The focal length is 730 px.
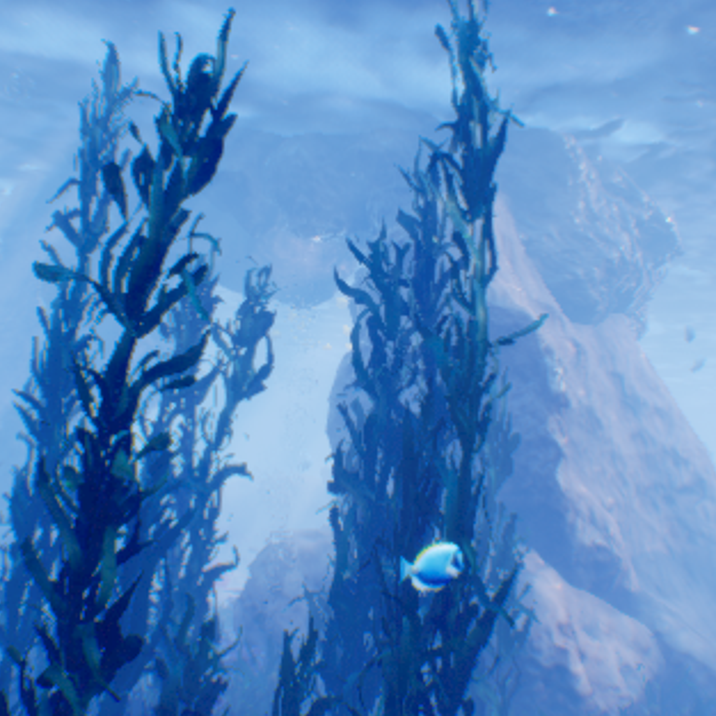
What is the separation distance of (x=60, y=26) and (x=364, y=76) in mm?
6580

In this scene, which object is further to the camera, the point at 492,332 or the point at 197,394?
the point at 492,332

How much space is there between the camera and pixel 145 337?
85.7ft

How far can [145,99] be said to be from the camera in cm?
1816

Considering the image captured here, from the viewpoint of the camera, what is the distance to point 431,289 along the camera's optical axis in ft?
26.1

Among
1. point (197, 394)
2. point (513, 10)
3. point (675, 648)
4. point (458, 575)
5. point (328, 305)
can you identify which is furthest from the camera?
point (328, 305)

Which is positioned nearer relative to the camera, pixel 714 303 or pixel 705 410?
pixel 714 303

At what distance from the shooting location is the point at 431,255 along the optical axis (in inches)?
316

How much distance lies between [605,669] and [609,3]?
36.0 feet

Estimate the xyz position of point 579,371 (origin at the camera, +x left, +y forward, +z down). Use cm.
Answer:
(-468, 1551, 23)

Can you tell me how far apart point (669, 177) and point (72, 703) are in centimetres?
1950

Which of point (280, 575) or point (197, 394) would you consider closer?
point (197, 394)

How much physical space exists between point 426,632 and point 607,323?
13.9 metres

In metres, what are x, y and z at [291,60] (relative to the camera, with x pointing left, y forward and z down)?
(1.45, 15.52, -6.53)

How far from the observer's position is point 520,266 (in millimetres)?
15676

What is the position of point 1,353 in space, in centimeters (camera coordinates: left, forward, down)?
(1283, 2640, -27)

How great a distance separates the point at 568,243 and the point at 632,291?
8.59 ft

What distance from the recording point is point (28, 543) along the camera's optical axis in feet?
13.7

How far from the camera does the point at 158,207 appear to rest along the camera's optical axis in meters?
4.17

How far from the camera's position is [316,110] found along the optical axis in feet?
58.3

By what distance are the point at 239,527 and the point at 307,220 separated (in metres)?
19.6

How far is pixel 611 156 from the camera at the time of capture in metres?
18.6

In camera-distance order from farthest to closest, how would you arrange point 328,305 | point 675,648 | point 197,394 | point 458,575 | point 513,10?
point 328,305 → point 513,10 → point 675,648 → point 197,394 → point 458,575
